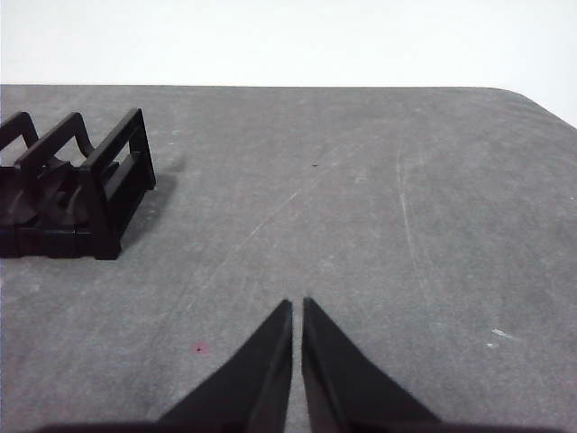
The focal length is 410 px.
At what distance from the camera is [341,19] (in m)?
0.64

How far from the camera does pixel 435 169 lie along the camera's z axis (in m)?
0.46

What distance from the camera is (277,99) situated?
0.64 metres

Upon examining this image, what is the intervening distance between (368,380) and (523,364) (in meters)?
0.21

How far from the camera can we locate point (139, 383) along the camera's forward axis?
228 millimetres

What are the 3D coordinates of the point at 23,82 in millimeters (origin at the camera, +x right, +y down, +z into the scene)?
(-446, -218, 668)

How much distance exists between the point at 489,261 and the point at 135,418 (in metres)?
0.27

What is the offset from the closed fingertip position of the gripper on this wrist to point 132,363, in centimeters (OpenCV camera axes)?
(-9.6, 5.7, 11.5)

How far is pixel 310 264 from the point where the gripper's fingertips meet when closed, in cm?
19.2

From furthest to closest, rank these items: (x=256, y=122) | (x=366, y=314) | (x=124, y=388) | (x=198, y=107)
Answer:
(x=198, y=107), (x=256, y=122), (x=366, y=314), (x=124, y=388)

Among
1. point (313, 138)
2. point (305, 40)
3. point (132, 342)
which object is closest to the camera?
point (132, 342)

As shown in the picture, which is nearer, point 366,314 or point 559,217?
point 366,314

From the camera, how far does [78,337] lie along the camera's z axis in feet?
0.83

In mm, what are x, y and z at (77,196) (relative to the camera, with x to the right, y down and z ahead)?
(-180, -16, 336)

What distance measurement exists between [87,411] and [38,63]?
2.091 ft

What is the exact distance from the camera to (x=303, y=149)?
19.23 inches

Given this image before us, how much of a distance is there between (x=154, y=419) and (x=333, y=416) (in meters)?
0.17

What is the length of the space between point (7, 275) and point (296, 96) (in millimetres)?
481

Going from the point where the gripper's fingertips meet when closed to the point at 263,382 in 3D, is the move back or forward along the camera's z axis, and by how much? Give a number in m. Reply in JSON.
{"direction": "back", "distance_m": 0.046}

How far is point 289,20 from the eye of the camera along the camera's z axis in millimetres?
637

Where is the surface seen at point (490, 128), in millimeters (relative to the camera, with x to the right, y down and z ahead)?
(268, -119, 561)

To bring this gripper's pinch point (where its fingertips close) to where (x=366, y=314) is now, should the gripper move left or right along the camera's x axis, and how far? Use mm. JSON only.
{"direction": "right", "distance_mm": 47}

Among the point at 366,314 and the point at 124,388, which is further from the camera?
the point at 366,314

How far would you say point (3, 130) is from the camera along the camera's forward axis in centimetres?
33.1

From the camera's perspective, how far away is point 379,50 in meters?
0.67

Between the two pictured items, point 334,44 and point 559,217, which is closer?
point 559,217

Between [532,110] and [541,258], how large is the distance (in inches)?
15.79
